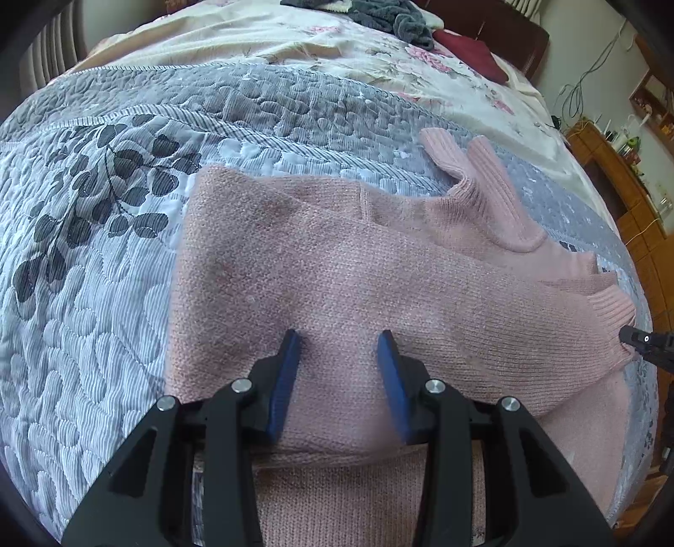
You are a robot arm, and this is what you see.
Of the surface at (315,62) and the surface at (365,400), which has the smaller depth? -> the surface at (365,400)
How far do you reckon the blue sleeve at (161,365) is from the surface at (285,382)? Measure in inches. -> no blue sleeve visible
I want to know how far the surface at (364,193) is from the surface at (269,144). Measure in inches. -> 3.6 in
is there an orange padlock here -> no
